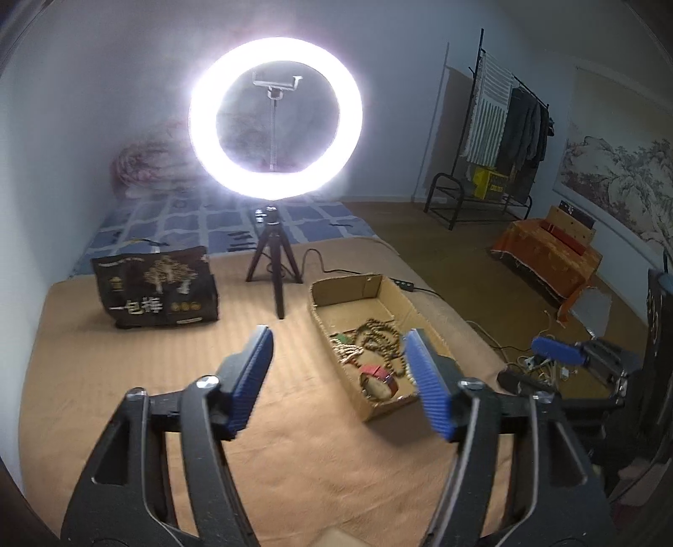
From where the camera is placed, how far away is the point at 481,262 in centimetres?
150.1

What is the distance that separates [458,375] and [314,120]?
5.612 ft

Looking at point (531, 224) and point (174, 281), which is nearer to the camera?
point (174, 281)

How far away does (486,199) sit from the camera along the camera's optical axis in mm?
1948

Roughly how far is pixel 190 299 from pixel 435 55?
2.300 m

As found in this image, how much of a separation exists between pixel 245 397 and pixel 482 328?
1.149 metres

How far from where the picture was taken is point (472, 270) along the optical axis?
139.9 cm

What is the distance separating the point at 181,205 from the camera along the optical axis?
0.848 metres

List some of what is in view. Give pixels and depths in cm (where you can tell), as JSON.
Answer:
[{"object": "shallow cardboard box", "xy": [324, 324]}, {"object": "black tripod", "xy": [274, 269], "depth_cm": 46.1}, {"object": "dark printed bag", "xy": [158, 290], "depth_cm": 36.8}, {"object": "red watch strap", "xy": [379, 373], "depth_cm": 32.9}]

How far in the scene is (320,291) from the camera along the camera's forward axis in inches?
19.31

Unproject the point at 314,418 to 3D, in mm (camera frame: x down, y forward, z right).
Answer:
(214, 319, -33)

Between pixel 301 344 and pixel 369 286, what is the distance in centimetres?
18.8

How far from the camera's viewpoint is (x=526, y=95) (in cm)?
141.5

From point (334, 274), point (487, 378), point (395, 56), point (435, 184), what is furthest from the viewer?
point (435, 184)

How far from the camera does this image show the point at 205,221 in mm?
766

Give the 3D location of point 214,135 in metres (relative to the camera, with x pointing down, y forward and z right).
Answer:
(-0.192, 0.316, -0.182)

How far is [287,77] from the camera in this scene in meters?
0.290

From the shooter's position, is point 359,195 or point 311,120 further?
point 359,195
